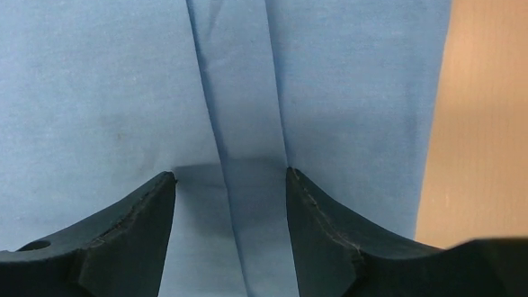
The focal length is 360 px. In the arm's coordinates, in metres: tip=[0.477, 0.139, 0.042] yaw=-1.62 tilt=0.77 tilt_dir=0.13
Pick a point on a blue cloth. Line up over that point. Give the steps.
Blue cloth: at (223, 49)
Where the gripper would land: (231, 176)
Error right in the picture ≈ -0.003 m
Error up in the picture ≈ 0.054 m
Picture right, in the arm's axes = (cos(yaw), sin(yaw)) = (cos(-1.62), sin(-1.62)) = (-0.049, -0.999)
Picture up, in the arm's axes = (-sin(yaw), cos(yaw)) = (0.999, -0.049)
Move = error right · picture right + error up · picture up = -0.003 · (-0.049, -0.999) + 0.054 · (0.999, -0.049) = (0.054, 0.000) m
New position = tip + move = (0.477, 0.139) + (0.054, 0.000) = (0.531, 0.139) m
Length of the move = √(0.054² + 0.000²) = 0.054 m
Lined up before the move (within 0.02 m)? 0.054 ≥ 0.02, so no
